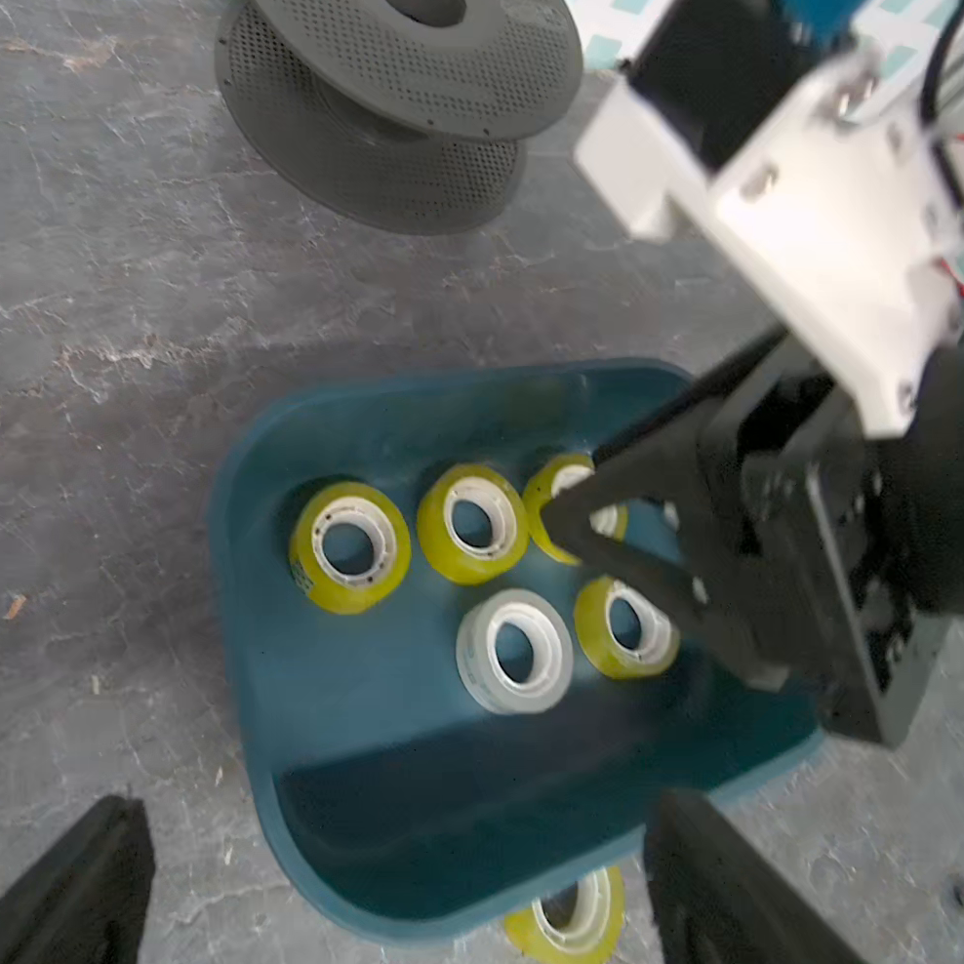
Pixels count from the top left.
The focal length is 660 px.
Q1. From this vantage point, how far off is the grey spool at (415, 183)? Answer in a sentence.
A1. The grey spool at (415, 183) sits 38.2 cm from the camera.

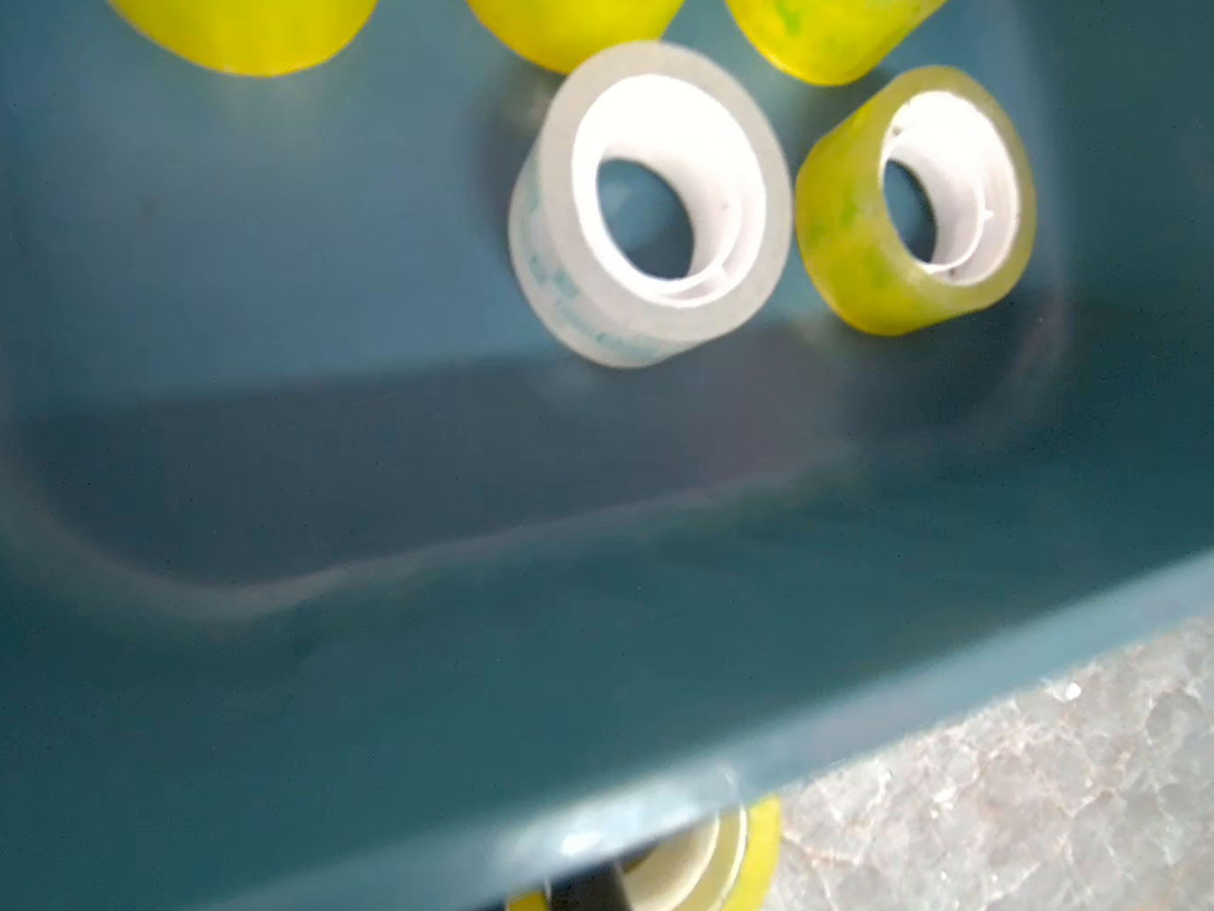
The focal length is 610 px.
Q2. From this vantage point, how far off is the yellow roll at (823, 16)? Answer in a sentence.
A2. The yellow roll at (823, 16) sits 12.2 cm from the camera.

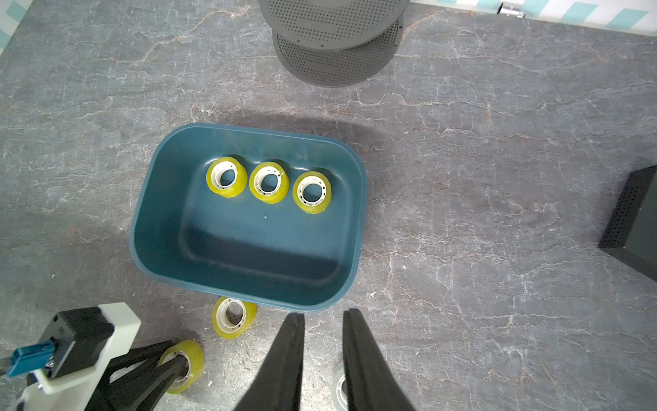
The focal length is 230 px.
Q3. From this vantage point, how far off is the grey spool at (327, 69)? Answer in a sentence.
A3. The grey spool at (327, 69) sits 33.7 cm from the camera.

